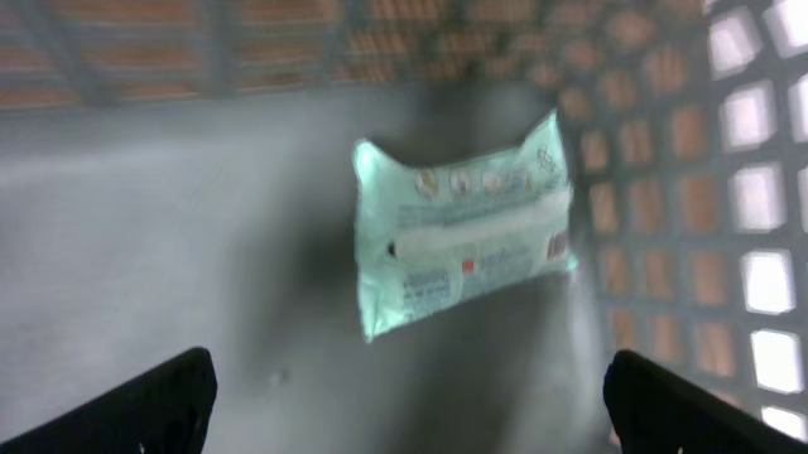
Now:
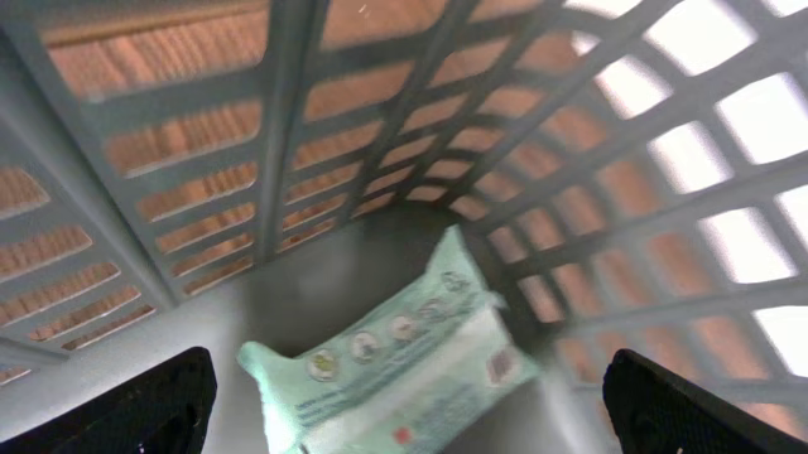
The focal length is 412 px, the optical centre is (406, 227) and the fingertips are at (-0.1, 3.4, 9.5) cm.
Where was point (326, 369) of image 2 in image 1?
[429, 186]
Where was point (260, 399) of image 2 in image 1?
[358, 195]
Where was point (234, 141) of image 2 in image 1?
out of view
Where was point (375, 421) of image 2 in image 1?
[453, 245]
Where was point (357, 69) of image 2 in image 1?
out of view
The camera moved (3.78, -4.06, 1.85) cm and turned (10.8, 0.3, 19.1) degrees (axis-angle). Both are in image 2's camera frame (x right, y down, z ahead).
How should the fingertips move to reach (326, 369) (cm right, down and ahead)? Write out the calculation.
In image 1: (429, 186)
Lens distortion: small
Corrected for the turn = (429, 186) rotated by (-10.8, -0.3, -19.1) degrees = (425, 258)
Parallax in y = 258 − 369 = -111 px
Pixels from centre = 258 − 227 = 31 px
Depth = (focal length × move down − pixels from centre × move ahead) ÷ parallax = (412 × (-4.06) − 31 × 1.85) ÷ (-111) = (-1672.72 − 57.35) ÷ (-111) = -1730.07 ÷ (-111) = 15.6 cm
Right of the camera = (x − centre x) × depth ÷ focal length = (326 − 406) × 15.6 ÷ 412 = -3.0 cm
Down from the camera = (y − centre y) × depth ÷ focal length = (369 − 227) × 15.6 ÷ 412 = 5.4 cm
From the fingertips = (right, down, depth) − fingertips = (-3.0, 5.4, 15.6) − (-0.1, 3.4, 9.5) = (-2.9, 2.0, 6.1) cm
Is that point where the fingertips would close? no
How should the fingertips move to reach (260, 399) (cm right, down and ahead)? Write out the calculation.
In image 1: (358, 195)
Lens distortion: small
Corrected for the turn = (358, 195) rotated by (-10.8, -0.3, -19.1) degrees = (361, 290)
Parallax in y = 290 − 399 = -109 px
Pixels from centre = 290 − 227 = 63 px
Depth = (focal length × move down − pixels from centre × move ahead) ÷ parallax = (412 × (-4.06) − 63 × 1.85) ÷ (-109) = (-1672.72 − 116.55) ÷ (-109) = -1789.27 ÷ (-109) = 16.4 cm
Right of the camera = (x − centre x) × depth ÷ focal length = (260 − 406) × 16.4 ÷ 412 = -5.8 cm
Down from the camera = (y − centre y) × depth ÷ focal length = (399 − 227) × 16.4 ÷ 412 = 6.8 cm
From the fingertips = (right, down, depth) − fingertips = (-5.8, 6.8, 16.4) − (-0.1, 3.4, 9.5) = (-5.7, 3.4, 6.9) cm
Is that point where the fingertips would close? no
